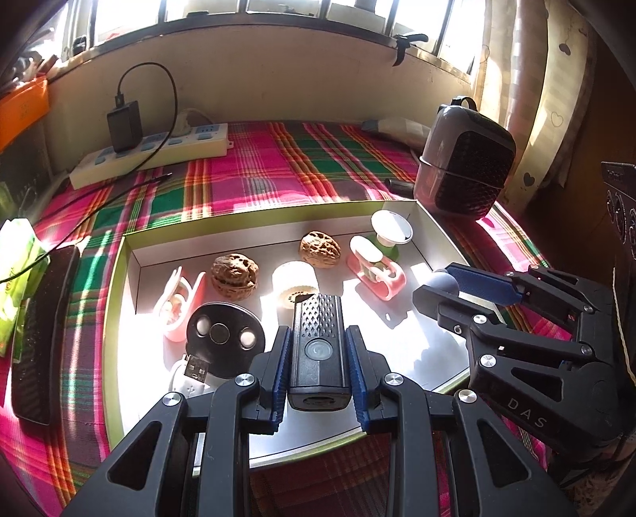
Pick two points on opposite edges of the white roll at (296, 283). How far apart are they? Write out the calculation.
True span ≈ 2.7 cm
Opposite edges: (272, 289), (316, 280)
Span in pixels = √((316 - 272)² + (289 - 280)²) = 45 px
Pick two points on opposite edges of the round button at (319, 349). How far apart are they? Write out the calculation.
True span ≈ 1.3 cm
Opposite edges: (304, 349), (332, 349)
Span in pixels = 332 - 304 = 28 px
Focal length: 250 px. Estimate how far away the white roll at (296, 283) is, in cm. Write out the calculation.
Depth = focal length · true span / span in pixels = 250 · 2.7 / 45 = 15.0 cm
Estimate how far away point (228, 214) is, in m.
0.154
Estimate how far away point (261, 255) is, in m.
0.179
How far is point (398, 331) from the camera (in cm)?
15.9
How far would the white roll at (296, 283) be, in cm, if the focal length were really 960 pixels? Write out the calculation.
Depth = focal length · true span / span in pixels = 960 · 2.7 / 45 = 57.6 cm
